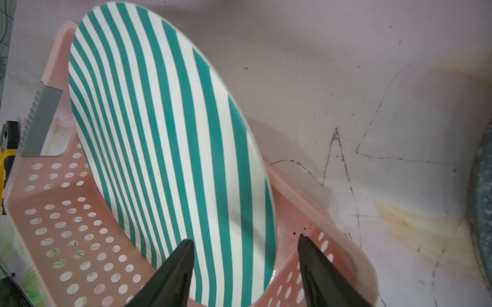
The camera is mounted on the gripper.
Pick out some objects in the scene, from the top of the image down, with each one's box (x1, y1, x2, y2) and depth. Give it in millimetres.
1. green striped plate: [69, 2, 276, 306]; 128 mm
2. pink plastic basket: [5, 21, 378, 307]; 198 mm

